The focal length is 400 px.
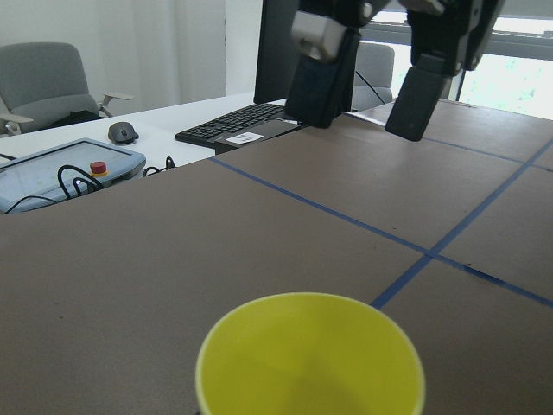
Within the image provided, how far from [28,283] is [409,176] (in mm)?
535

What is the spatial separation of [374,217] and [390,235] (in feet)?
0.148

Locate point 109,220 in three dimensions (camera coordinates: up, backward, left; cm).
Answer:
(-1.4, -52.9, 22.0)

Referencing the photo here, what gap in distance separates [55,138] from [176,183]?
49.8 centimetres

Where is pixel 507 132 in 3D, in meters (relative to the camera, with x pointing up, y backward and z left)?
(0.159, -0.834, -0.482)

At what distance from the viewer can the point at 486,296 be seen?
0.380 metres

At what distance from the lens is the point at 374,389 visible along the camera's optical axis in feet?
0.539

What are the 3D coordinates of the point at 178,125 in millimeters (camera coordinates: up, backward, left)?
(220, -1058, 259)

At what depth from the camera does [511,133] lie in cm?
82.8

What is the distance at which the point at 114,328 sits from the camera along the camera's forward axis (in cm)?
35.2

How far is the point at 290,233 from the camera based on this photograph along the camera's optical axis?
49.0 centimetres

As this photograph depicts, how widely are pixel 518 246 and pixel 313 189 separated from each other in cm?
27.3

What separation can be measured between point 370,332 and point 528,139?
79.9cm

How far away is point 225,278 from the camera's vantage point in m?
0.412

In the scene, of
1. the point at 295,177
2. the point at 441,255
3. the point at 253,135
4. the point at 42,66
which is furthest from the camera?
the point at 42,66

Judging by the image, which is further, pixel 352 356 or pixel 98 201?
pixel 98 201

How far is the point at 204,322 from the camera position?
0.357 m

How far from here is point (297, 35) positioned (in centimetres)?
24.3

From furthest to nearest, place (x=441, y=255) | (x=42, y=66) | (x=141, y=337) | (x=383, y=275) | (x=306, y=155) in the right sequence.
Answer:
(x=42, y=66), (x=306, y=155), (x=441, y=255), (x=383, y=275), (x=141, y=337)

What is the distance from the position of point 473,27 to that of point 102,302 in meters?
0.379

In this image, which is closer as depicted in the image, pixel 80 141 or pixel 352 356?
pixel 352 356

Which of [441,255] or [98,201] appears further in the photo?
[98,201]

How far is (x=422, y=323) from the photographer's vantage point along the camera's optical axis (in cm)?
35.1
